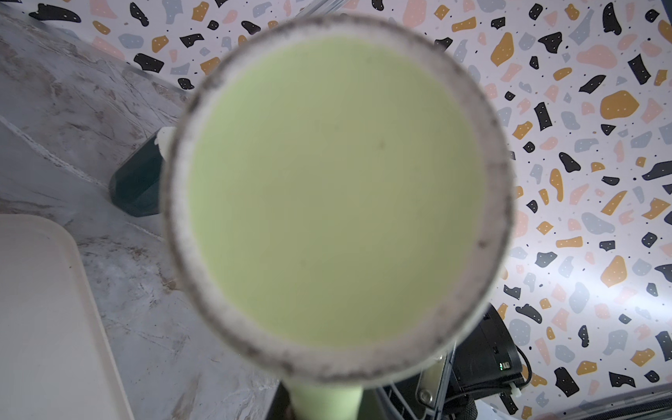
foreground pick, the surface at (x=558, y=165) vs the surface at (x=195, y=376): surface at (x=195, y=376)
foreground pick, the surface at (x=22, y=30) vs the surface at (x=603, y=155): surface at (x=22, y=30)
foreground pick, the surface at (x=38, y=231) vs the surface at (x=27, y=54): surface at (x=38, y=231)
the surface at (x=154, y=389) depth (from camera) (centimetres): 29
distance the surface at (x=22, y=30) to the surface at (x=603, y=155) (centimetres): 100
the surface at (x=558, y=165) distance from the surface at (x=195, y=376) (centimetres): 78
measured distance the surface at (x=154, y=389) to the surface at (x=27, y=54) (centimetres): 41
